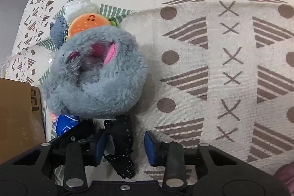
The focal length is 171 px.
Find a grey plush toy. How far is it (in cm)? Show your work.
Location: (95, 72)
Opposite edges: (94, 119), (95, 27)
Apparent size = √((95 − 94)² + (119 − 27)²) = 92 px
True size ≈ 7.3 cm
Distance = focal length × true size / apparent size = 171 × 7.3 / 92 = 13.6 cm
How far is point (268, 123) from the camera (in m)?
0.091
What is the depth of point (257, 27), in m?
0.103
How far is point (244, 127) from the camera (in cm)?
10.3
